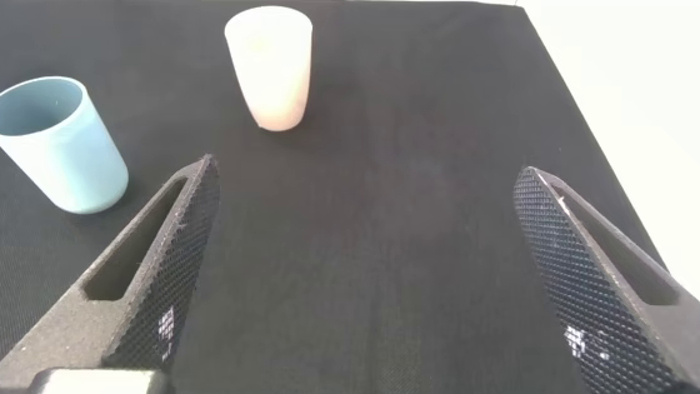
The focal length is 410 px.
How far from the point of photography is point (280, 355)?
0.28m

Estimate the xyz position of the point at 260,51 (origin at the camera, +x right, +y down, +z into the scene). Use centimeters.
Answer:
(-9.0, -14.6, 40.6)

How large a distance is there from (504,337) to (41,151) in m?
0.36

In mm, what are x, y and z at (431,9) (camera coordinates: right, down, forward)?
(123, -283, 613)

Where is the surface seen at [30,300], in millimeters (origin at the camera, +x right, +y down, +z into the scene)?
(-247, 80, 304)

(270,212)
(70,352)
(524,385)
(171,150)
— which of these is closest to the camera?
(70,352)

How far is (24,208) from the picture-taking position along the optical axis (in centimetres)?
35.7

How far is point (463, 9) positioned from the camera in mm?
616

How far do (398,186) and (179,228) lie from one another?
30.3 cm

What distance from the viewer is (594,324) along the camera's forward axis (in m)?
0.09

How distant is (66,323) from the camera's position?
74 millimetres

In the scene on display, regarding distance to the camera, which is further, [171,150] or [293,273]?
[171,150]

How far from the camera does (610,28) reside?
595 millimetres

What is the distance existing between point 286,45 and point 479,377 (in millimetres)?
338

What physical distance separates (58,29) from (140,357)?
0.65 m

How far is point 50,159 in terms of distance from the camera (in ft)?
0.97

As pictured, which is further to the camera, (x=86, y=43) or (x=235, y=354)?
(x=86, y=43)

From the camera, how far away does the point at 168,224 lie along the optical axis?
0.320 ft

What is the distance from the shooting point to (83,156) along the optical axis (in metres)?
0.31

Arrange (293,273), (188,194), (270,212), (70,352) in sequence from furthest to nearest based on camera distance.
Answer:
(270,212)
(293,273)
(188,194)
(70,352)

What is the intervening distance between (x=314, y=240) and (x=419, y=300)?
9.9 centimetres

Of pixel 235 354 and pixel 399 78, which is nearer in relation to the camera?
pixel 235 354
